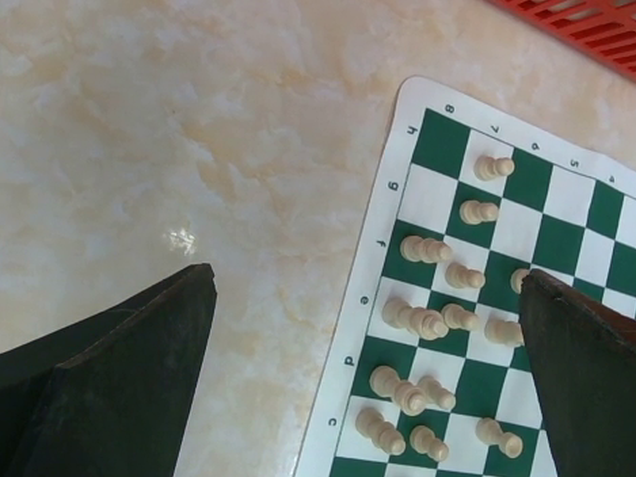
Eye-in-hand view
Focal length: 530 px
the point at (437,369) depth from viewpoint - 34 centimeters
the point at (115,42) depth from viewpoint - 28 centimeters
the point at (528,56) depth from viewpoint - 36 centimeters
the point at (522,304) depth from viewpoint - 14 centimeters
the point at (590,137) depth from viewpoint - 38 centimeters
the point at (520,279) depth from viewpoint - 36 centimeters
